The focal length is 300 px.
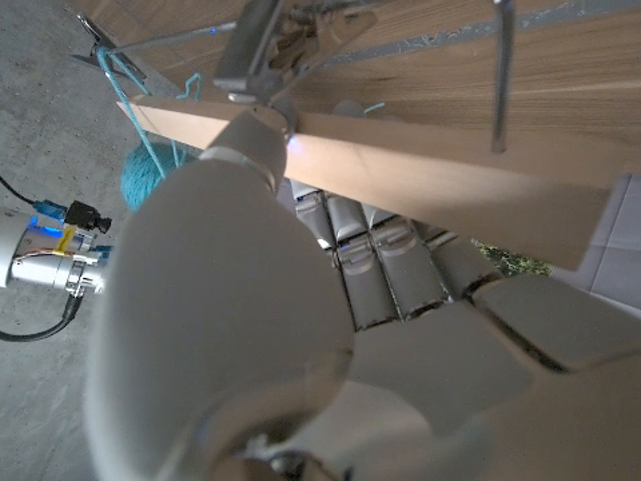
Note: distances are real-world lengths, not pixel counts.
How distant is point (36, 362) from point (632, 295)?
1.391 meters

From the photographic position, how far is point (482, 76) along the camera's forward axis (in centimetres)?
39.5

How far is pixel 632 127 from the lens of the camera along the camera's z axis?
0.359 meters

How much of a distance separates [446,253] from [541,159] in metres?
0.038

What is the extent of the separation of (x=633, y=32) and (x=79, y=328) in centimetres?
132.7

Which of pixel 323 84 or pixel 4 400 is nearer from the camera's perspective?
pixel 323 84

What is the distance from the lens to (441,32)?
0.366m

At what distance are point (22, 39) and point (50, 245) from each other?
765 mm

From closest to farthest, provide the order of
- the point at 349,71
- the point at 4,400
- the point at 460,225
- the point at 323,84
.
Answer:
the point at 460,225 < the point at 349,71 < the point at 323,84 < the point at 4,400

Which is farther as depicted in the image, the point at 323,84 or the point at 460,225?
the point at 323,84

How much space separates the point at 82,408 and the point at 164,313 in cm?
134.2

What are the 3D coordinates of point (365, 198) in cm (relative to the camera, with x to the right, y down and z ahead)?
(1.8, -1.5, 11.7)

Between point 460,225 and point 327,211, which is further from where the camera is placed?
point 327,211

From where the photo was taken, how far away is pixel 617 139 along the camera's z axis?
0.384 meters

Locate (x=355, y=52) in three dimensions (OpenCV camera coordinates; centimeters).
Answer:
(5.5, -26.5, 46.2)

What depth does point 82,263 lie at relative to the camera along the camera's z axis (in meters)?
0.320

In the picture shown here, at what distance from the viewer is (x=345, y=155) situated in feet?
0.362

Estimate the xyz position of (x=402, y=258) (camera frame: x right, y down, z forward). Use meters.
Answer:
(0.030, 0.006, 0.106)

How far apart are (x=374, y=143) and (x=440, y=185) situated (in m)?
0.025

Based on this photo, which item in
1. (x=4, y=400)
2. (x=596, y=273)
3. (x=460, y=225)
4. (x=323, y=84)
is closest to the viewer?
(x=460, y=225)

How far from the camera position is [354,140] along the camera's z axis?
0.105 meters

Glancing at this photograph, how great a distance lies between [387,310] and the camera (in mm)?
100

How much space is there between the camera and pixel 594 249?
42.2 centimetres
